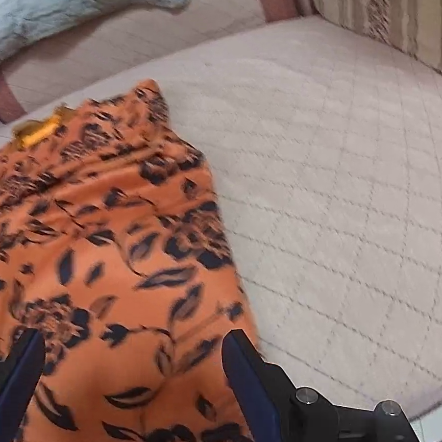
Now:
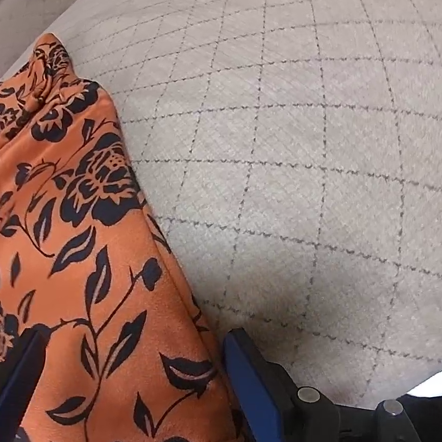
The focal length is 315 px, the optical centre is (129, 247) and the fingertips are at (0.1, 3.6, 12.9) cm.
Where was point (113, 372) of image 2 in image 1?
[182, 373]
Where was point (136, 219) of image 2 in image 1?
[229, 272]
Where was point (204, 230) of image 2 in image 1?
[269, 293]
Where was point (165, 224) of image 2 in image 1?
[242, 281]
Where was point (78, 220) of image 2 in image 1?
[180, 257]
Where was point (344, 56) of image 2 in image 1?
[384, 212]
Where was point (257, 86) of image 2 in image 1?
[324, 211]
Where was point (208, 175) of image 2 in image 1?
[278, 259]
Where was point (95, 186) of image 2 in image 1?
[202, 238]
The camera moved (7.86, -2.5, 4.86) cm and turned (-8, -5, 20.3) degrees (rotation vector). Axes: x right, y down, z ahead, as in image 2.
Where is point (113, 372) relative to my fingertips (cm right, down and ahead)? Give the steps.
Same point in image 1: (182, 373)
Lens distortion: too large to triangulate
Depth by eye ≈ 14.0 cm
Right of the camera ≈ -0.8 cm
Down from the camera ≈ 5.9 cm
Offset = (right, down, depth) − fingertips = (-0.8, 5.9, 14.0) − (0.1, 3.6, 12.9) = (-0.9, 2.3, 1.1) cm
Between the fingers? no
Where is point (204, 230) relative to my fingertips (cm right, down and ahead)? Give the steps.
Same point in image 1: (269, 293)
Lens distortion: too large to triangulate
Depth by eye ≈ 13.9 cm
Right of the camera = (x − centre x) × depth ÷ focal length = (204 − 129) × 13.9 ÷ 315 = 3.3 cm
Down from the camera = (y − centre y) × depth ÷ focal length = (230 − 247) × 13.9 ÷ 315 = -0.8 cm
Offset = (right, down, depth) − fingertips = (3.3, -0.8, 13.9) − (0.1, 3.6, 12.9) = (3.2, -4.4, 1.0) cm
Between the fingers? no
